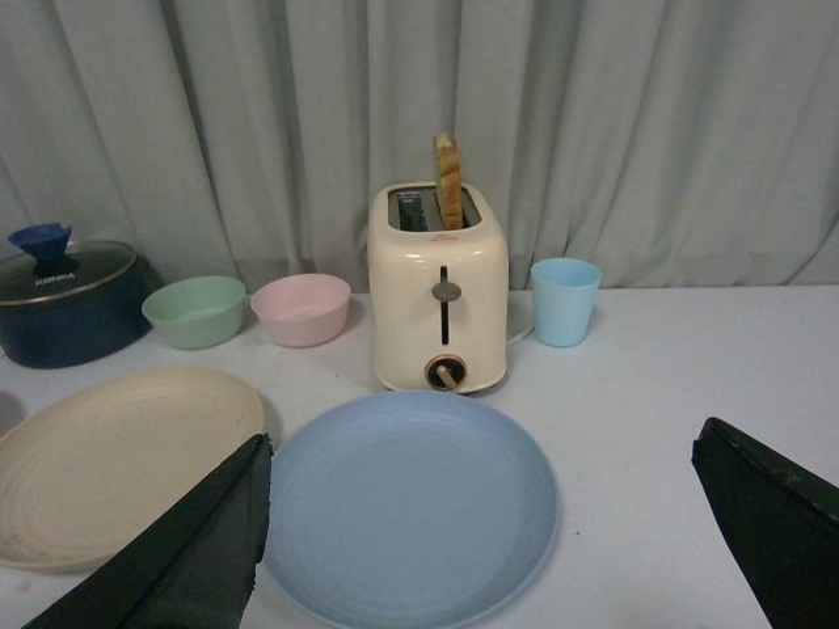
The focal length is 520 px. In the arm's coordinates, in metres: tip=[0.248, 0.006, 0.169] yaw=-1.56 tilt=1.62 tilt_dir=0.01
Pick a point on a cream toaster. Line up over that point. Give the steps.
Cream toaster: pixel (438, 278)
Where the gripper would land: below the image
Offset right in the image ≈ 0.005 m
Offset up in the image ≈ 0.337 m
Image right, in the arm's axes = (cos(yaw), sin(yaw)) = (cos(-1.56), sin(-1.56)) = (0.011, -1.000)
Image up, in the arm's axes = (-sin(yaw), cos(yaw)) = (1.000, 0.011)
Move = offset right × image right + offset up × image up = 0.005 × (0.011, -1.000) + 0.337 × (1.000, 0.011) = (0.337, -0.001) m
Target = tip + move = (0.248, 0.006) + (0.337, -0.001) = (0.585, 0.005) m
Length of the move = √(0.337² + (-0.001)²) = 0.337 m
Already lined up (within 0.02 m)? 0.337 ≥ 0.02, so no
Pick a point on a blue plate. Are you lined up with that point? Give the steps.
Blue plate: pixel (414, 503)
Where the gripper would land: below the image
Offset right in the image ≈ -0.020 m
Offset up in the image ≈ 0.216 m
Image right, in the arm's axes = (cos(yaw), sin(yaw)) = (cos(-1.56), sin(-1.56)) = (0.011, -1.000)
Image up, in the arm's axes = (-sin(yaw), cos(yaw)) = (1.000, 0.011)
Move = offset right × image right + offset up × image up = -0.020 × (0.011, -1.000) + 0.216 × (1.000, 0.011) = (0.216, 0.022) m
Target = tip + move = (0.248, 0.006) + (0.216, 0.022) = (0.464, 0.028) m
Length of the move = √(0.216² + 0.022²) = 0.217 m
Lined up (within 0.02 m)? 0.217 ≥ 0.02, so no
